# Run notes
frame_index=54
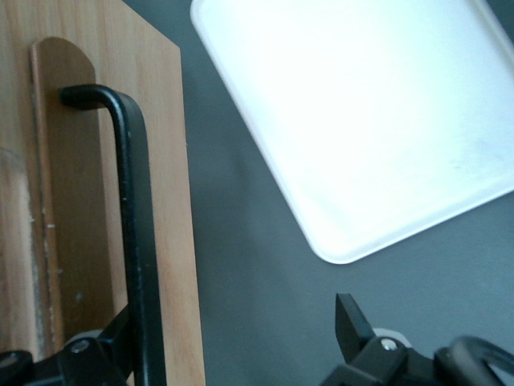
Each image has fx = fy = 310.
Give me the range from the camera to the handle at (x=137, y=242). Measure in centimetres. Roughly 11.9 centimeters.
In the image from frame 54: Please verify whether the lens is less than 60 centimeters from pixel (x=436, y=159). yes
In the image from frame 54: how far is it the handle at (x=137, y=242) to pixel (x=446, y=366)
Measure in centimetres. I get 10.9 centimeters.
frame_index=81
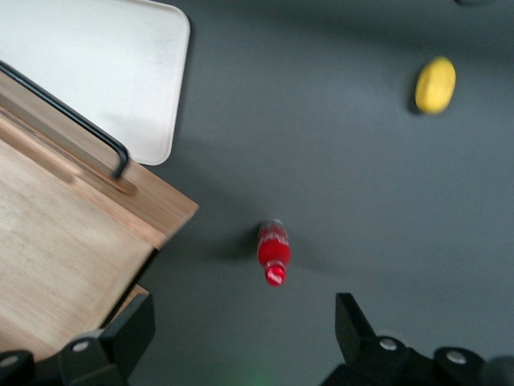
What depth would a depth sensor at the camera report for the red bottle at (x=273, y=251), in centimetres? Estimated at 46.7 centimeters.
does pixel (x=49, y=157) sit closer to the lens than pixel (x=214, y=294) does yes
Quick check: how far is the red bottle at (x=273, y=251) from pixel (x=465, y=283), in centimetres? That's roughly 44.3 centimeters.
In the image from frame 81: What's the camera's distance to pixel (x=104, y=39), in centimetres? The camera is 52.8 centimeters from pixel (x=104, y=39).
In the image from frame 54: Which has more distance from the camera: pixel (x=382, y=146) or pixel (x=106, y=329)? Pixel (x=382, y=146), by depth.
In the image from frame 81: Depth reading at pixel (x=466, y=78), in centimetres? Close to 54.8 centimeters.
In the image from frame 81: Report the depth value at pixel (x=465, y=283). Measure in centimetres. Looks like 62.9 centimeters.
